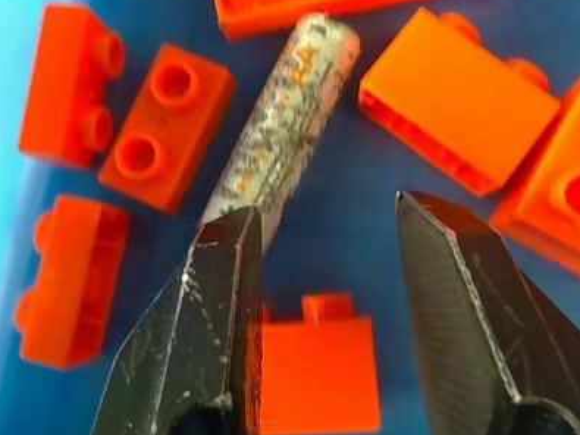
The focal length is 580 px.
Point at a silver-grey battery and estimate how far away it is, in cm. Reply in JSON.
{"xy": [279, 138], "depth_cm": 10.8}
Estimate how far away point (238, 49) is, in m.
0.120
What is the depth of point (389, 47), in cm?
10.6
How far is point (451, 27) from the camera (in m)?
0.108
